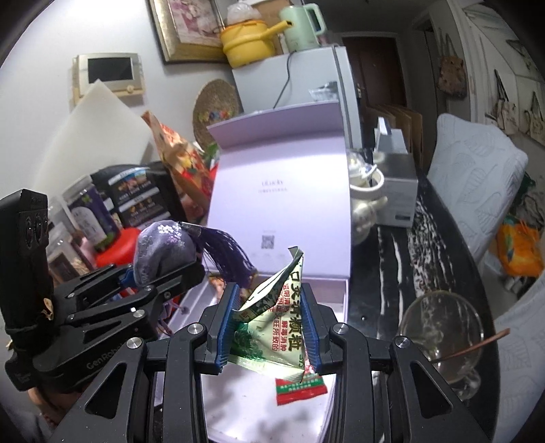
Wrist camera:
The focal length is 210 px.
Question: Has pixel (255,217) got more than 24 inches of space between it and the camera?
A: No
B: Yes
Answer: A

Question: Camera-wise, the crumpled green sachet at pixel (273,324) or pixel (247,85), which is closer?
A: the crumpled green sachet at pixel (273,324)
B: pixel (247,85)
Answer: A

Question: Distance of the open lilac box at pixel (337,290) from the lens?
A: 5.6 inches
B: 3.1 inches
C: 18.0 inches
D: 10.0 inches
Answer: D

